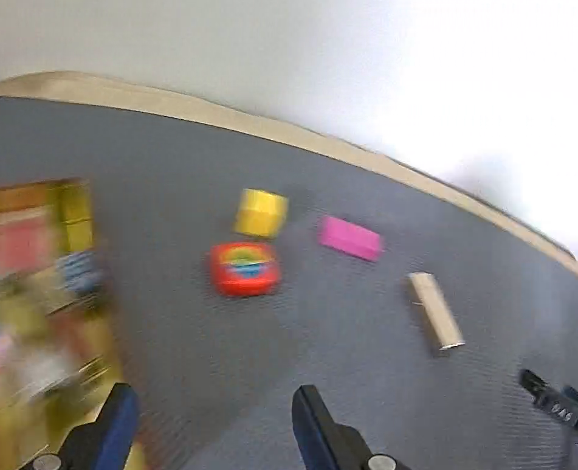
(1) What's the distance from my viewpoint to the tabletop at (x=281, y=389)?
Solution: 252 millimeters.
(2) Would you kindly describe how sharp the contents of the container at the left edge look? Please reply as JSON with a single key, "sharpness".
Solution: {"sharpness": "blurry"}
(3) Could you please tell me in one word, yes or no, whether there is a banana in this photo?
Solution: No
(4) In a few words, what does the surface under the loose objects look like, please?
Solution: A dark grey, flat surface
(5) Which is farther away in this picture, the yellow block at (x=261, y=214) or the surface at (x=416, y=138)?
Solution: The surface at (x=416, y=138).
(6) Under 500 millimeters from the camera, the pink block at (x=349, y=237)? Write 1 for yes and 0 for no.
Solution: 1
